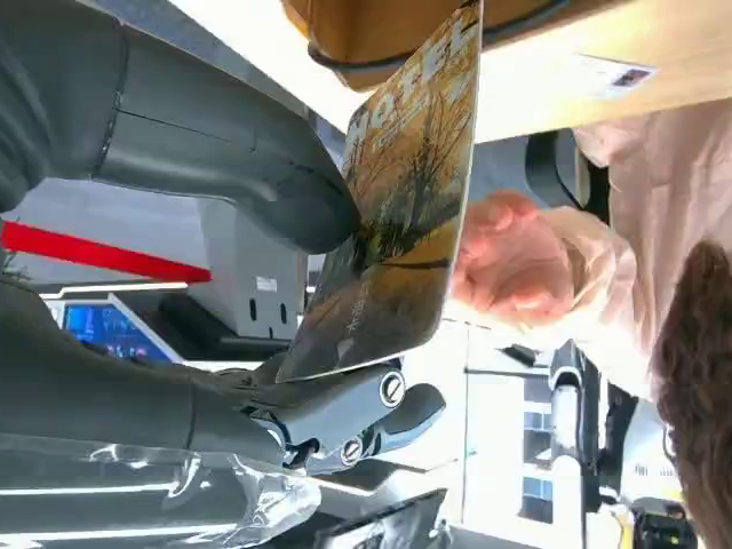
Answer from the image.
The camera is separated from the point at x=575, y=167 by 37 in.
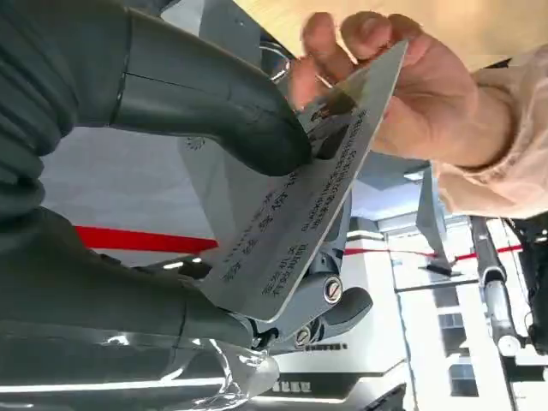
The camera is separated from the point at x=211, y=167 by 44 in.
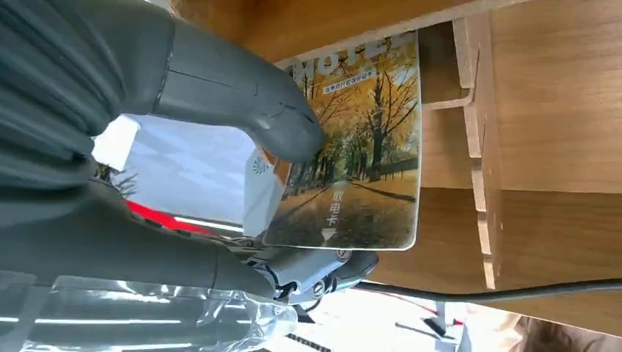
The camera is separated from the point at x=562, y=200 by 7 in.
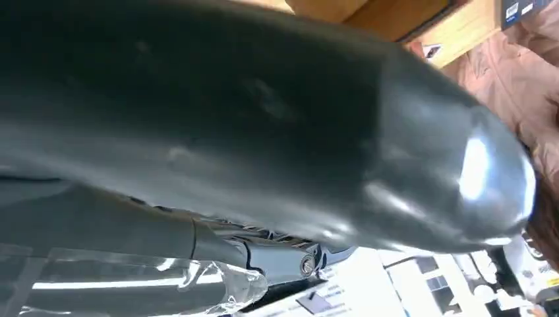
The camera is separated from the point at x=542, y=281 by 52 in.
